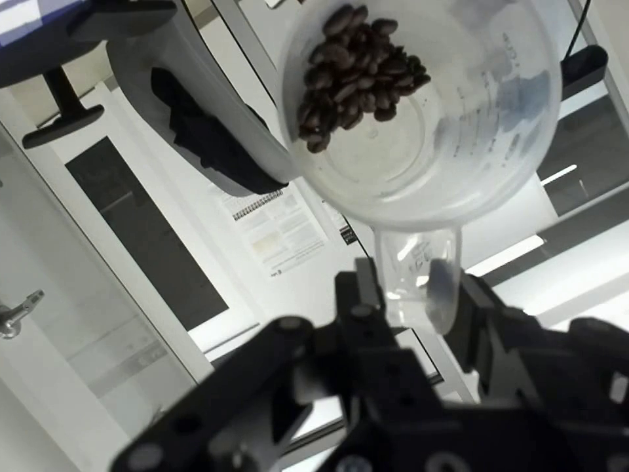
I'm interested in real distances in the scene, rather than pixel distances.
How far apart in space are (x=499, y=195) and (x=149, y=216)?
9.615ft

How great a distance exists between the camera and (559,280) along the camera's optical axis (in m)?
2.939

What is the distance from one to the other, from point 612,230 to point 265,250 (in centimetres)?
207.6

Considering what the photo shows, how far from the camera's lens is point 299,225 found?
292.9 centimetres

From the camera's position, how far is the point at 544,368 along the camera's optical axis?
0.321 ft

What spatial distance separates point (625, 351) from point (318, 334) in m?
0.072

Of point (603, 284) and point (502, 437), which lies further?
point (603, 284)

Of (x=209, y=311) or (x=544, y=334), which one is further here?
(x=209, y=311)

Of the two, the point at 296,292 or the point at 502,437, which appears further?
the point at 296,292

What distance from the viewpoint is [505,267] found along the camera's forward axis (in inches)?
115.08

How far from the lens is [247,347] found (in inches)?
4.43

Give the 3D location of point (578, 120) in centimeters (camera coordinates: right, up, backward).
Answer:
(145.6, 63.7, -264.0)

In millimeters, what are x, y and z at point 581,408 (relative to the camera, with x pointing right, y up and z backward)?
(48, -31, -86)

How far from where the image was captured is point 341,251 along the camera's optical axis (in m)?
2.983

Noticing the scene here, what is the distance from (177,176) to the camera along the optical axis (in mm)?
2827

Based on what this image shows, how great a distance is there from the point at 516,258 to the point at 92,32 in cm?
270.9

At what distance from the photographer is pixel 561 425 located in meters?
0.080

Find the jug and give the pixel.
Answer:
(420, 140)
